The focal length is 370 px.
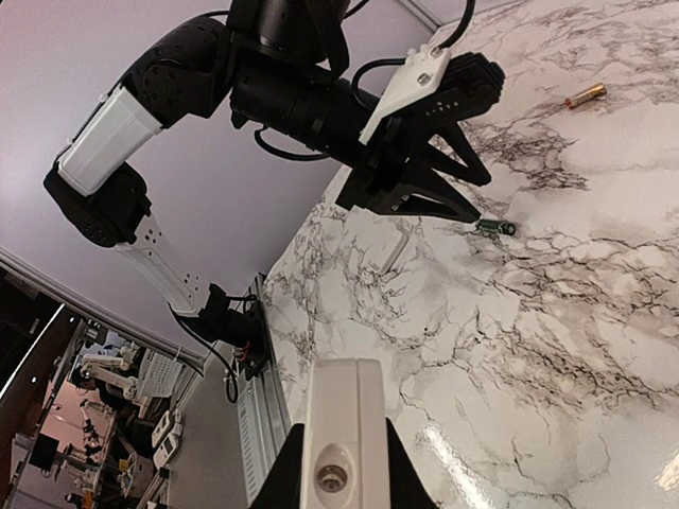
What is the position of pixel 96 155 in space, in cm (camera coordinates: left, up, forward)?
(23.1, 9.5, 30.0)

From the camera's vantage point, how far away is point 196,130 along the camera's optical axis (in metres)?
0.702

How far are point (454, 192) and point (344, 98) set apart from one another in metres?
0.101

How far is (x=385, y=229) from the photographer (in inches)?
18.40

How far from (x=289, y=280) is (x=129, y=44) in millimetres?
599

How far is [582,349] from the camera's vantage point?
187 mm

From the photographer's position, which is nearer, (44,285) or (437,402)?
(437,402)

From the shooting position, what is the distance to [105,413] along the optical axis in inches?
118.36

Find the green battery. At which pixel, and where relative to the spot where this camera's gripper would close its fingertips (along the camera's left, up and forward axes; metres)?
(495, 225), offset (-0.141, 0.074, 0.202)

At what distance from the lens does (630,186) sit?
200mm

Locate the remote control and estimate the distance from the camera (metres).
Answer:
(340,425), 0.064 metres

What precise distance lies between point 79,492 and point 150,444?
0.885 metres

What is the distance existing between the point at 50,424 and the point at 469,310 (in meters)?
3.987

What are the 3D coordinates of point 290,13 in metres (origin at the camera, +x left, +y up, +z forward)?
(0.024, 0.142, 0.185)

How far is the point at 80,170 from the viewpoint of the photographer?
0.316 m

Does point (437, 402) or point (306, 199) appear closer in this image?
point (437, 402)

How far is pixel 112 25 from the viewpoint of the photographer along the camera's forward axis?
1.875 feet

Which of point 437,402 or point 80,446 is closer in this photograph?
point 437,402

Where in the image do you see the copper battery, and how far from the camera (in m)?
(584, 95), 0.262 m

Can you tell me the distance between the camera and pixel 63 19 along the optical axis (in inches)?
20.80
